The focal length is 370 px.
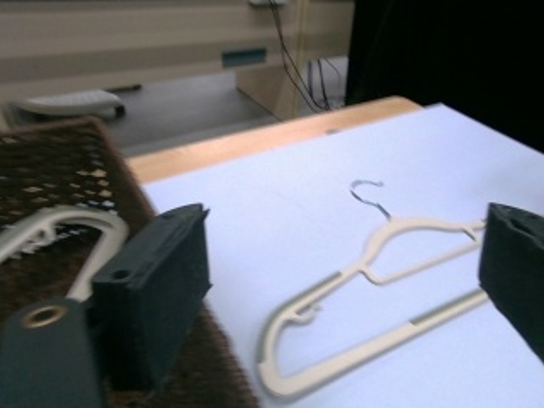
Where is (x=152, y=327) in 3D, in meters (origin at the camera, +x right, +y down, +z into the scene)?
(-0.022, 0.023, 0.071)

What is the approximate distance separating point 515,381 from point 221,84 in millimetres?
2253

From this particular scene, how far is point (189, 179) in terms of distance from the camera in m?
0.47

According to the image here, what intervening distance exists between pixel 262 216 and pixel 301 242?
0.06 m

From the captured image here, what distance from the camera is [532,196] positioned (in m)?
0.47

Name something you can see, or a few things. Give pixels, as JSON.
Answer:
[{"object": "table hanger", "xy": [354, 271]}]

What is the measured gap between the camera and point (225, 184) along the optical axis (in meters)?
0.46

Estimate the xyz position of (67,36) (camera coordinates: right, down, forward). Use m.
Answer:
(-0.656, -0.540, 1.246)

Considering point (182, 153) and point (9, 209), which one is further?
point (182, 153)

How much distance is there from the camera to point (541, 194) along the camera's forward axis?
47.2cm

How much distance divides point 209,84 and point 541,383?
2264 millimetres

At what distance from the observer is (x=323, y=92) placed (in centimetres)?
204.5

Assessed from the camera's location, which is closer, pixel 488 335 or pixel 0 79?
pixel 488 335

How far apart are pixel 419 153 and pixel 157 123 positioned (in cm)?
155.0

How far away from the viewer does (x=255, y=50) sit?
1.59 meters

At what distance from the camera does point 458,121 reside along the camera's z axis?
0.64 m

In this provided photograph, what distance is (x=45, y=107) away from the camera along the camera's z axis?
1689 millimetres
